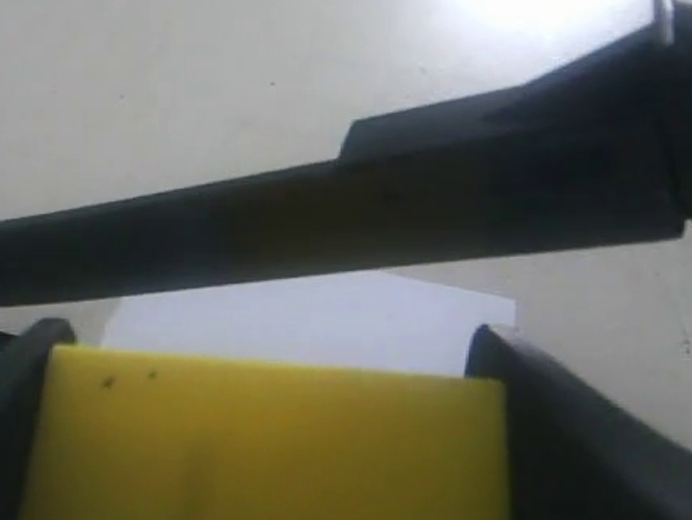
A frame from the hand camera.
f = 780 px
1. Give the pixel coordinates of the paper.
(301,321)
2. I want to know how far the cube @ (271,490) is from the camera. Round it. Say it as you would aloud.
four inches
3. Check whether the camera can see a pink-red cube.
no
